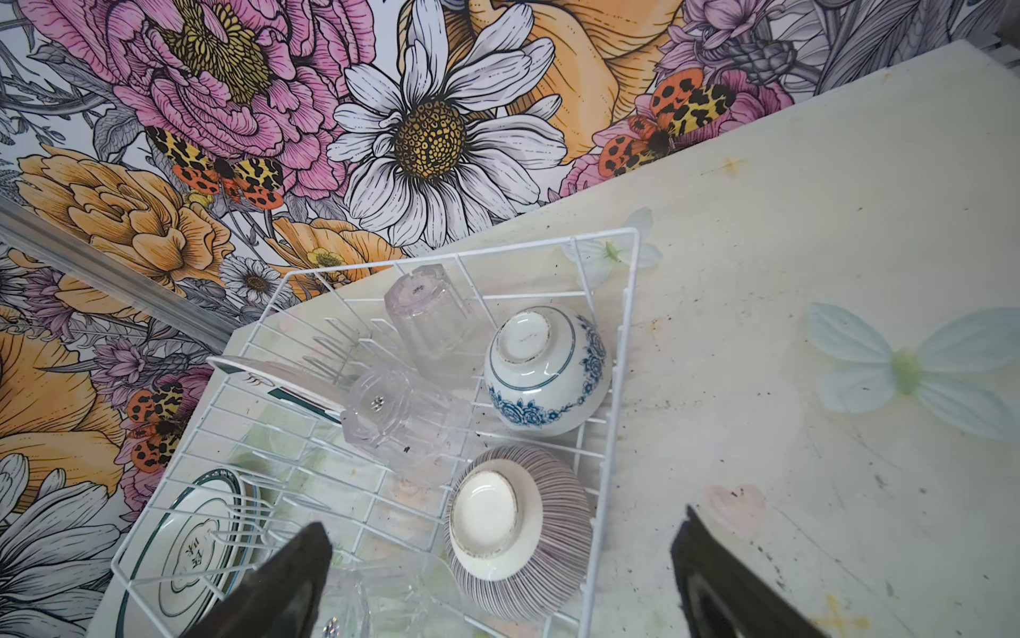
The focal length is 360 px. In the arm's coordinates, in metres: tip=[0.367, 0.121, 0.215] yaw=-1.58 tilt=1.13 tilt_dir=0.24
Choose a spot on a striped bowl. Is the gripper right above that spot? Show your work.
Striped bowl: pixel (518, 530)
Where the gripper would land: (631, 576)
Offset right in the picture: about -0.048 m
Offset up in the picture: about 0.021 m
Picture right, in the arm's axes = (cos(yaw), sin(yaw)) = (cos(-1.58), sin(-1.58)) = (-0.009, -1.000)
Picture up, in the arm's axes = (-sin(yaw), cos(yaw)) = (1.000, -0.009)
Move = offset right * picture right + offset up * picture up = -0.048 * (-0.009, -1.000) + 0.021 * (1.000, -0.009) = (0.021, 0.048) m
Goal = tip + move = (0.367, 0.121) + (0.021, 0.048) = (0.388, 0.169) m
Length of the move = sqrt(0.021^2 + 0.048^2) = 0.052 m
Lined up (within 0.02 m)? 0.052 >= 0.02, so no
